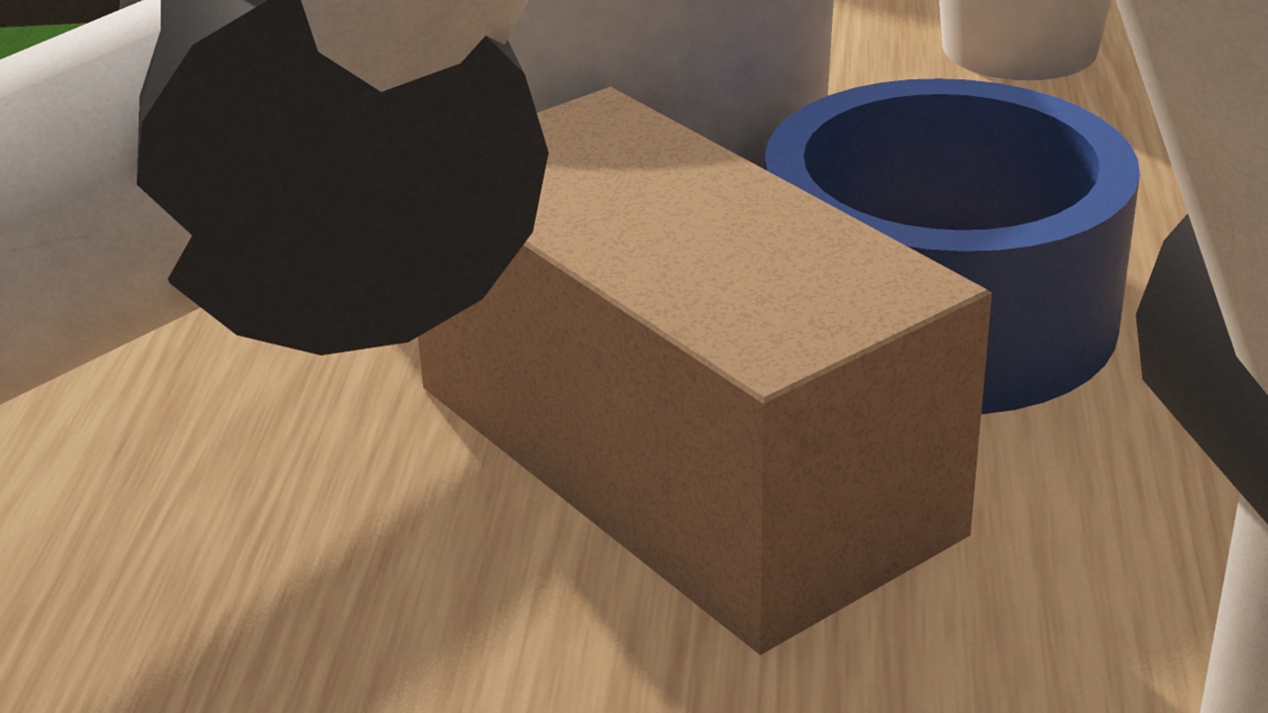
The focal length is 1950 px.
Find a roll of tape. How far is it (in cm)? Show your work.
Pixel: (987, 183)
Edges: (882, 82), (1114, 346)
Span in pixels = sqrt((1114 - 882)^2 + (346 - 82)^2) = 351 px
True span ≈ 9.9 cm
Distance from the camera = focal length * true span / span in pixels = 1950 * 9.9 / 351 = 55.0 cm
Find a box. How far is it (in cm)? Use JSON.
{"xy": [724, 372], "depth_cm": 39.1}
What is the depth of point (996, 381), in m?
0.488
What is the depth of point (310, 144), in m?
0.249
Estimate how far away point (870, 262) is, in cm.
42.5
